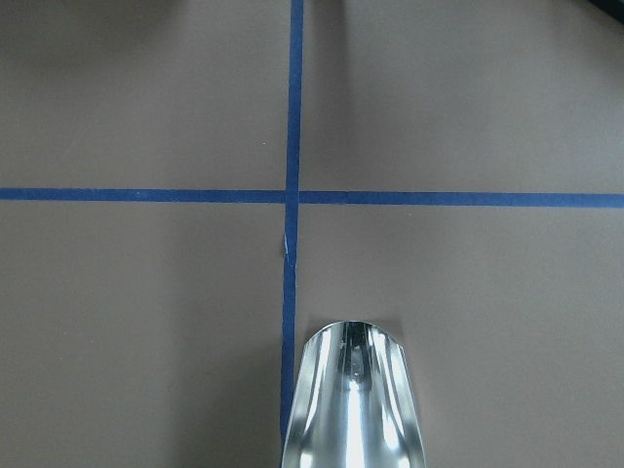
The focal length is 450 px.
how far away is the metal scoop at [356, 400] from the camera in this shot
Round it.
13 inches.
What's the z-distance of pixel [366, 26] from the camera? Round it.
14 inches.
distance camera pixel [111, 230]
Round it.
14 inches.
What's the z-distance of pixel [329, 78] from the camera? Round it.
14 inches.
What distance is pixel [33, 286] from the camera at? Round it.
15 inches.
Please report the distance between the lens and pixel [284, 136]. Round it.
14 inches.
